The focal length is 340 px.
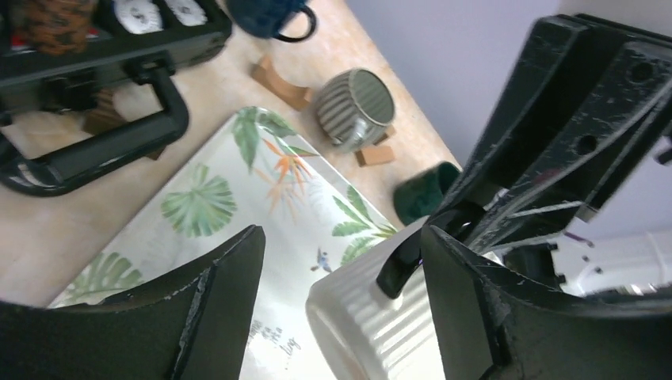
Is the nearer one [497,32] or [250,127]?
[250,127]

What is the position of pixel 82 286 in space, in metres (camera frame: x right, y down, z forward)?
(-0.179, 0.066, 0.234)

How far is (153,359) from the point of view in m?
0.06

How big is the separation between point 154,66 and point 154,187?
0.333 feet

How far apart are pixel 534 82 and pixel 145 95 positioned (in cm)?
32.3

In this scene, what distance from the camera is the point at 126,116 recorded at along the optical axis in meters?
0.30

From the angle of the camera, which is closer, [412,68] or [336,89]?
[336,89]

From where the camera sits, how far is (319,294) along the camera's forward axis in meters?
0.18

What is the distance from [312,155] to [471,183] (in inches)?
10.67

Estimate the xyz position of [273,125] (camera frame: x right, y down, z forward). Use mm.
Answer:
(-81, -76, 403)

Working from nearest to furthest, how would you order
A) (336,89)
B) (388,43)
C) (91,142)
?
(91,142), (336,89), (388,43)

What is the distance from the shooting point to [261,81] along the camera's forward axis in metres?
0.42

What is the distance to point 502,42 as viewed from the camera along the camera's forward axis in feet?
2.04

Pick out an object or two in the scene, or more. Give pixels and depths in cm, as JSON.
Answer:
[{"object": "mug", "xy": [372, 317], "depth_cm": 16.1}]

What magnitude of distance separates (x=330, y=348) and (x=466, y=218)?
100 millimetres

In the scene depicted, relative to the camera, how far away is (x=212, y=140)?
1.100 ft

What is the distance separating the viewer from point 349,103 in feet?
1.38

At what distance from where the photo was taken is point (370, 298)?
0.17 meters
